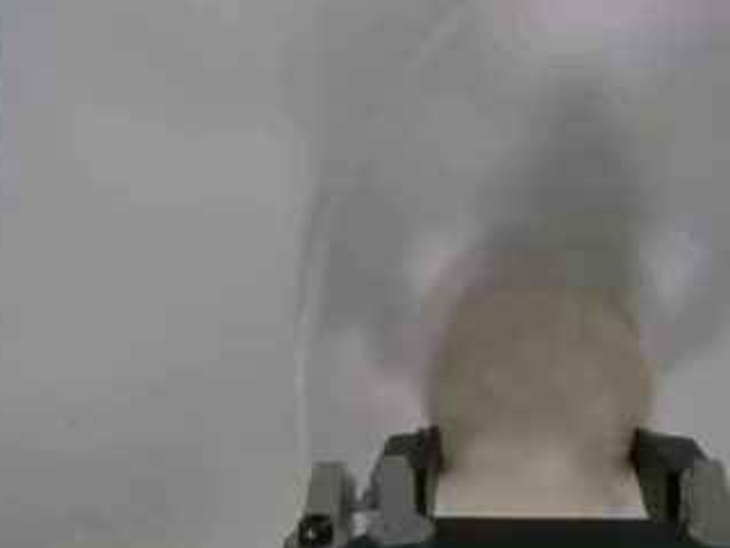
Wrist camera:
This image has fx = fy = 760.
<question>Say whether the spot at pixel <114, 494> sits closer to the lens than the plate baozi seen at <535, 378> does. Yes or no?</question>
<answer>no</answer>
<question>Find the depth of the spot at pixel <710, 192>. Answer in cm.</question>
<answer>23.7 cm from the camera.</answer>
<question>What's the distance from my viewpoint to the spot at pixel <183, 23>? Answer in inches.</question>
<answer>10.7 in or so.</answer>
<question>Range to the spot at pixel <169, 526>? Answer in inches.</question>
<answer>The depth is 10.9 in.</answer>
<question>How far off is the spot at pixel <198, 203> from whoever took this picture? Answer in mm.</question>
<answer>273 mm from the camera.</answer>
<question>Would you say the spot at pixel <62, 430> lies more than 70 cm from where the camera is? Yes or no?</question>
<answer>no</answer>
